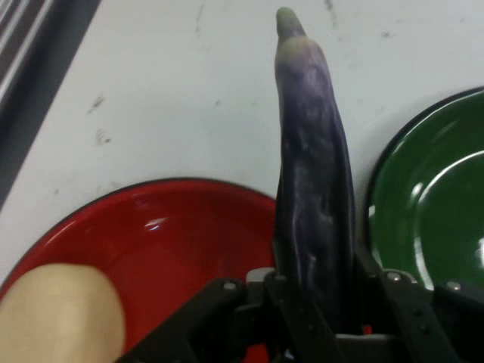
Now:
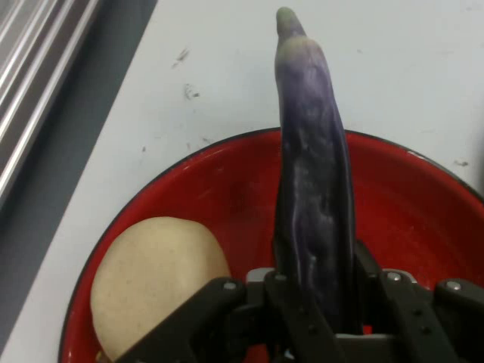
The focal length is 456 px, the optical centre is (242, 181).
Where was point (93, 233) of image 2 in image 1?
[5, 271]
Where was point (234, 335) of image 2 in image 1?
on the gripper
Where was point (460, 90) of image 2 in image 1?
hidden
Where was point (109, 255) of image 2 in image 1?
[2, 301]
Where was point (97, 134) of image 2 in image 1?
[15, 176]
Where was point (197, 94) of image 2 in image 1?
[109, 139]
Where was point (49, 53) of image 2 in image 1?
out of view
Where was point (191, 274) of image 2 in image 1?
[70, 320]
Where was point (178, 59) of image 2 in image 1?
[94, 105]
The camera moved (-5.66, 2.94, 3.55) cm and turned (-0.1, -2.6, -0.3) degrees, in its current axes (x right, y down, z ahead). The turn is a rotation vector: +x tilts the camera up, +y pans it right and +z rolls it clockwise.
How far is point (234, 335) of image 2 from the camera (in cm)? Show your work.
Match in image 1: it moves with the camera, so can't triangulate
Depth by eye ~ 13.0 cm
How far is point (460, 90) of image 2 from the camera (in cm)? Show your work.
Match in image 1: hidden, so can't triangulate
Depth by eye ~ 30.3 cm
